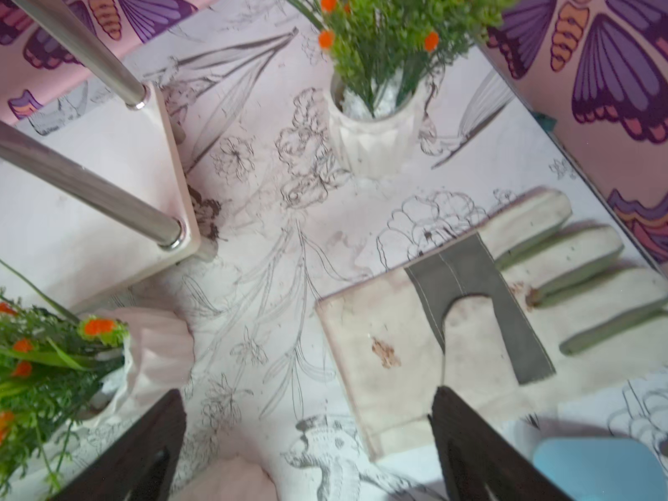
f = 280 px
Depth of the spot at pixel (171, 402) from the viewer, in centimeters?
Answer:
8.4 centimeters
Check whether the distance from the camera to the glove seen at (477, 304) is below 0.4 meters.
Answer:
yes
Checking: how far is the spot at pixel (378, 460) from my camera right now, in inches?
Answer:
9.6 inches
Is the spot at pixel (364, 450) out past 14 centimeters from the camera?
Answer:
yes
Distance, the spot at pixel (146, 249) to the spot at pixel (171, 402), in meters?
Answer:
0.203 meters
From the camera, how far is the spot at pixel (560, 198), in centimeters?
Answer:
25.6 centimeters
